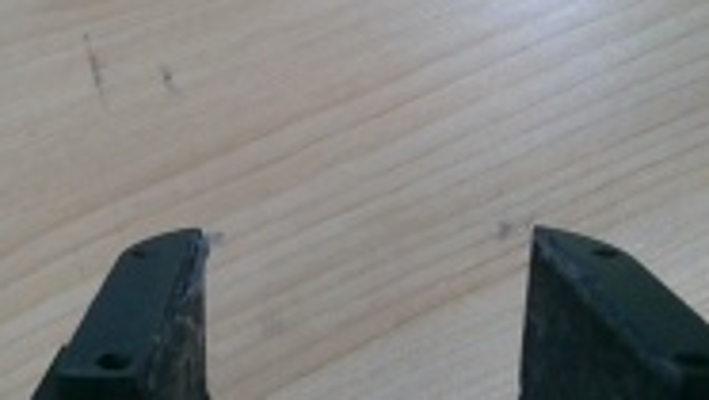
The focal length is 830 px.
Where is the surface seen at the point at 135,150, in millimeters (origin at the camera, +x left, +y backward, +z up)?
(63, -234, 14)

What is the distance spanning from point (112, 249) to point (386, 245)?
71 millimetres

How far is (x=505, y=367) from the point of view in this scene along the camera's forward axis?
0.176 metres

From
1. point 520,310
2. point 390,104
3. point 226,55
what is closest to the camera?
point 520,310

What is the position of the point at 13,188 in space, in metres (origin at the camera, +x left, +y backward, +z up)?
(0.098, -0.230, 0.003)

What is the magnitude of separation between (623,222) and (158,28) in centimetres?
15.9

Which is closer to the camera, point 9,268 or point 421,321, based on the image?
point 421,321

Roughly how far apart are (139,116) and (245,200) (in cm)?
5.1

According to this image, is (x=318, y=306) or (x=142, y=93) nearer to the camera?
(x=318, y=306)

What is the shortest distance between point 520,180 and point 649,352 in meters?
0.134

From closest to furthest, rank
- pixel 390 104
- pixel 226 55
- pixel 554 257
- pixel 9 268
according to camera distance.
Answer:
pixel 554 257 < pixel 9 268 < pixel 390 104 < pixel 226 55

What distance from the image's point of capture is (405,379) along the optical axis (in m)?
0.177

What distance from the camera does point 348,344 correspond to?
0.603ft

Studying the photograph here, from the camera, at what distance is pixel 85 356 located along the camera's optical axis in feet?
0.247

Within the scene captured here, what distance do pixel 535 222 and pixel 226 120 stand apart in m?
0.092

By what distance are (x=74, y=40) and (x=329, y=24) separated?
0.087 meters

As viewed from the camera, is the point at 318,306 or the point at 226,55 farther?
the point at 226,55

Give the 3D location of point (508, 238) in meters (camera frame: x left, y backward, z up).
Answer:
(-0.036, -0.198, -0.009)

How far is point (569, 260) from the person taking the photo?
3.84 inches

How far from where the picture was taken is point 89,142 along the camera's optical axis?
238 mm

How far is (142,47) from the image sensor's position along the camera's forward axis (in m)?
0.264

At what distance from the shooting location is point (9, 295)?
20.4 centimetres

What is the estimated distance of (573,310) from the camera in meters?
0.093
